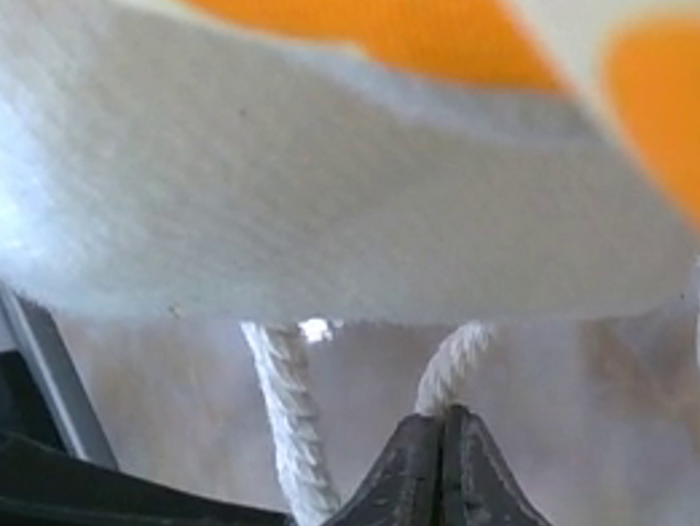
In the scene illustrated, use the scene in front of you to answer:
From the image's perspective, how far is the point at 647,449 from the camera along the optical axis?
155 millimetres

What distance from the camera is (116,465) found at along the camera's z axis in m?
0.33

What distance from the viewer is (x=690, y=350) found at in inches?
5.68

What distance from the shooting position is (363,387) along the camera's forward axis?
0.22m

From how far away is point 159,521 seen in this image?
0.506 ft
